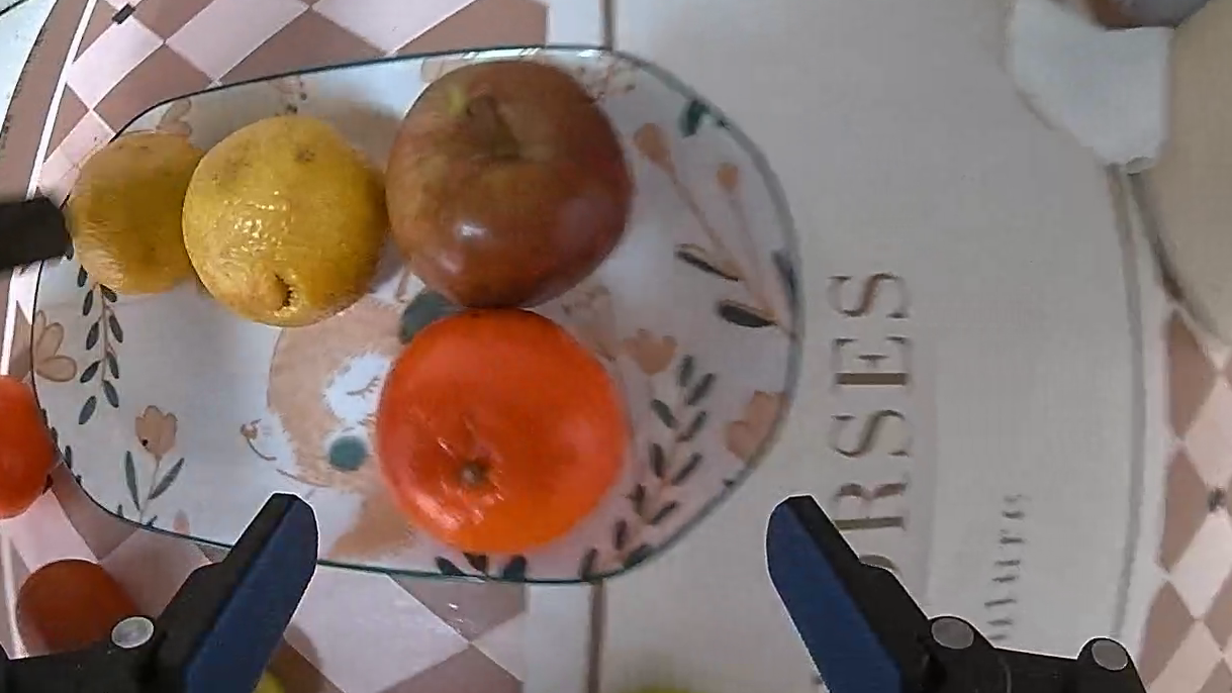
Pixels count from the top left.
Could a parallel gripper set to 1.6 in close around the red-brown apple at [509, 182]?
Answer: no
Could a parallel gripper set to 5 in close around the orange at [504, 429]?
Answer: yes
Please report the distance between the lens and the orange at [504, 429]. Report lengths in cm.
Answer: Its depth is about 13.8 cm.
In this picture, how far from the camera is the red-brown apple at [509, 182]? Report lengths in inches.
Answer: Around 5.5 in.
